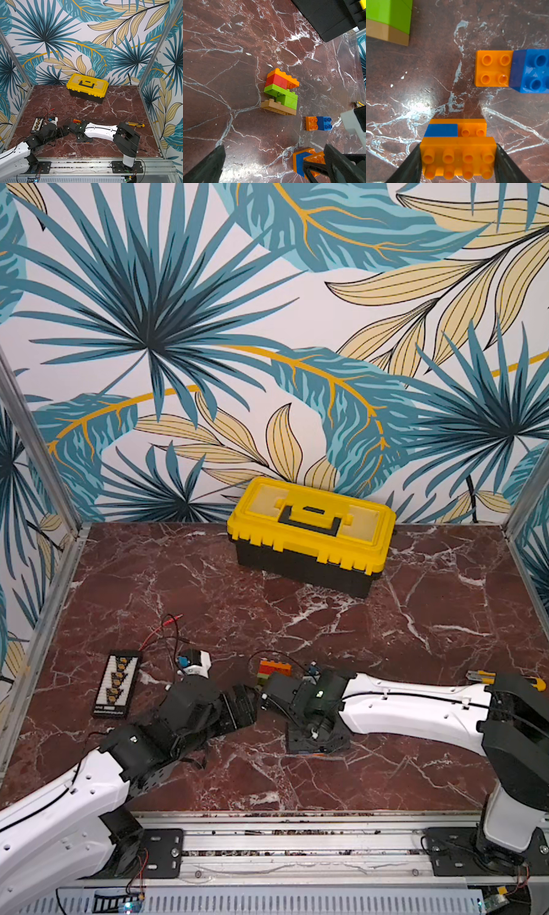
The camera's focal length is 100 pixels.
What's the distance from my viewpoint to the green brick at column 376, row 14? It's 6.5 cm away.
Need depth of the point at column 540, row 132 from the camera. Roughly 12.9 cm.
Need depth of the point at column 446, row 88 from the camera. It's roughly 11.2 cm from the lens.
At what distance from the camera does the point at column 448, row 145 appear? Somewhere near 8.4 cm.
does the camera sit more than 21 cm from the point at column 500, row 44 No
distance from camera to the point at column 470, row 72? Estimated at 10.7 cm.
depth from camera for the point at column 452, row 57 Maybe 10.3 cm.
